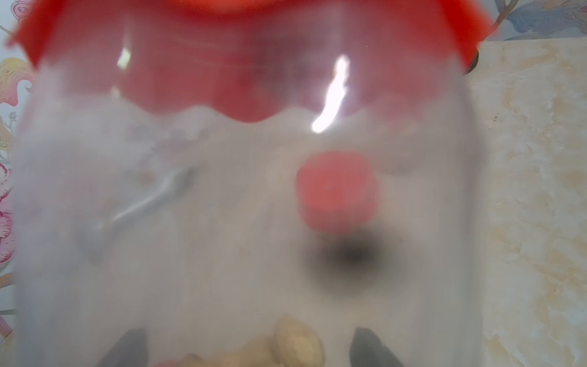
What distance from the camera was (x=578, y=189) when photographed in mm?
354

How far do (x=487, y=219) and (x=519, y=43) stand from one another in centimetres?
36.3

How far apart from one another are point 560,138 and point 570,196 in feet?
0.278

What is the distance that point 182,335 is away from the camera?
0.200m

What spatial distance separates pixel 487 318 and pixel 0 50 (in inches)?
23.29

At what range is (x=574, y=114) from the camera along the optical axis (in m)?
0.420

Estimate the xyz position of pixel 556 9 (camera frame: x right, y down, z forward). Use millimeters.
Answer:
(438, -275, 568)

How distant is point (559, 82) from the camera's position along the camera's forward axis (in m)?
0.464

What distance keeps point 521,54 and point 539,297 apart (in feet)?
1.299

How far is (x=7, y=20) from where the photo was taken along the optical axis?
31.5 centimetres

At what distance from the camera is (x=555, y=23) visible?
0.579 meters

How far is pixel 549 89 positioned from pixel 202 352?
1.759ft

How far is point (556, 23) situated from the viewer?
57.9 cm

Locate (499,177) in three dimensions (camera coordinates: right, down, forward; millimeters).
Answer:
(234, -7, 383)

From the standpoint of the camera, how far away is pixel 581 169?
1.209 ft

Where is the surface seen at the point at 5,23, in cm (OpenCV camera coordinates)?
(-35.4, -18.6, 31.5)

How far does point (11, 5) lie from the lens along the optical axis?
31.6 centimetres

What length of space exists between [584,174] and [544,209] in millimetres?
63
